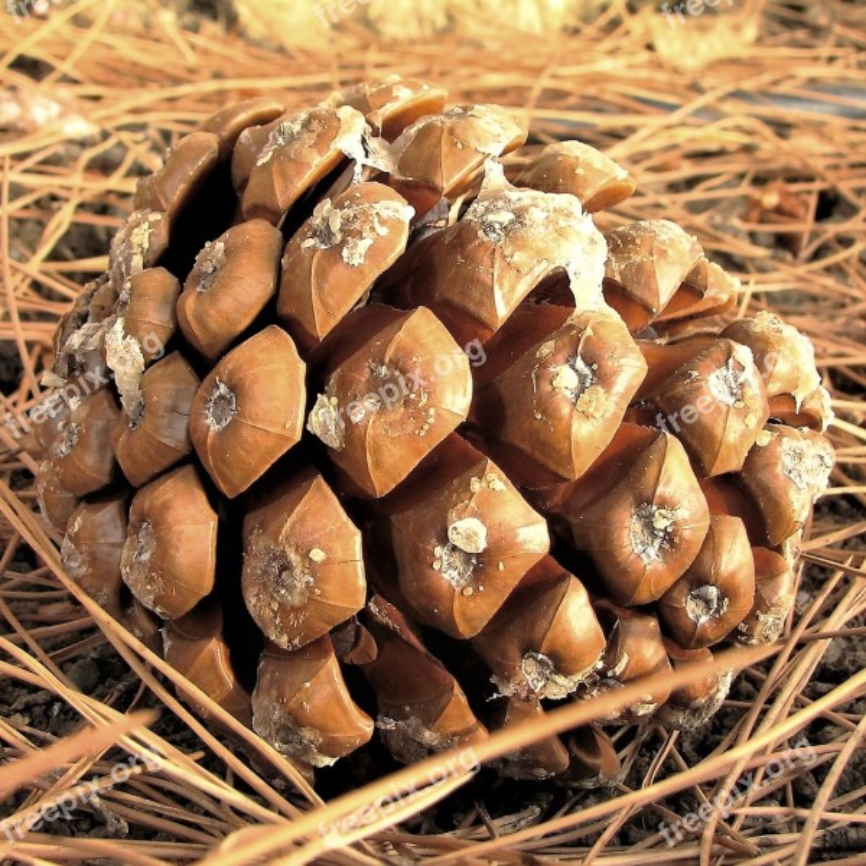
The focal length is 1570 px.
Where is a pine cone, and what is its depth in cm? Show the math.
Pixel: (425, 432)
Edge pixels: (61, 328), (794, 541)
Span in pixels = sqrt((794 - 61)**2 + (541 - 328)**2) = 763 px
Actual span ~ 10.5 cm
Distance = focal length * actual span / span in pixels = 1570 * 10.5 / 763 = 21.6 cm
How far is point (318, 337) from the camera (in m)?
0.210
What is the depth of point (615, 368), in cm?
20.6
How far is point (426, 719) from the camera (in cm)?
21.6
